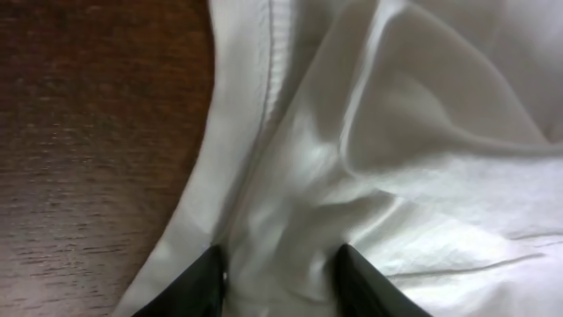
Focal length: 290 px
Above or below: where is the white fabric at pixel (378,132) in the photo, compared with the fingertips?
above
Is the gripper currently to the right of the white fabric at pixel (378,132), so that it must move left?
no
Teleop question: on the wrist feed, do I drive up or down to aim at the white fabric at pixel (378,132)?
up
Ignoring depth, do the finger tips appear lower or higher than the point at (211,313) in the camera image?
higher
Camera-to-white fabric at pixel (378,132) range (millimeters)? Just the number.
87
